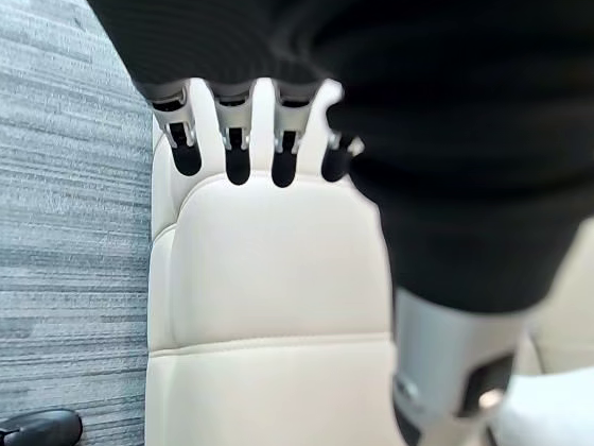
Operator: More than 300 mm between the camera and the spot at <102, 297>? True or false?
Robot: True.
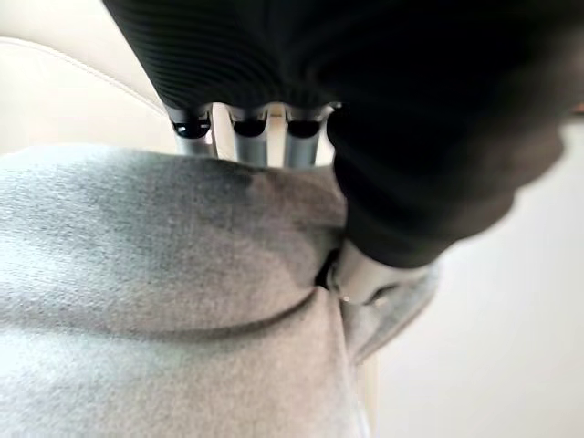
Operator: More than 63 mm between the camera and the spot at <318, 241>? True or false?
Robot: True.
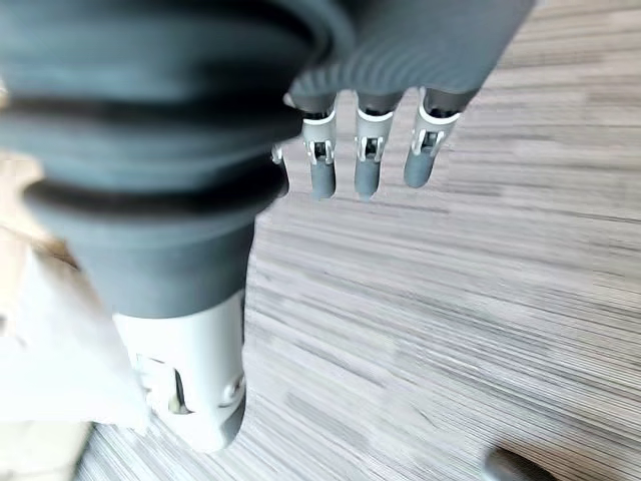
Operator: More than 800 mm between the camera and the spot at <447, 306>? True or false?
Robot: False.
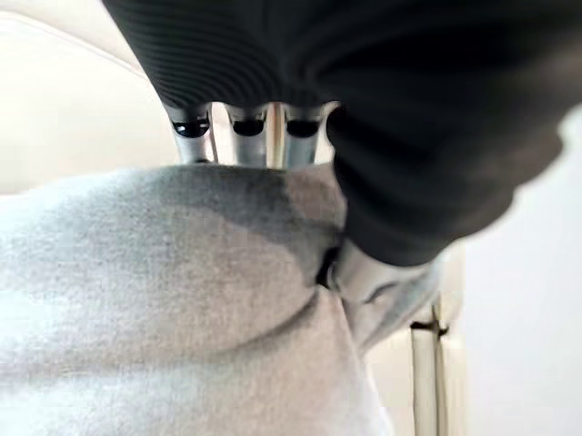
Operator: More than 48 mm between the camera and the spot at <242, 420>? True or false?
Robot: True.
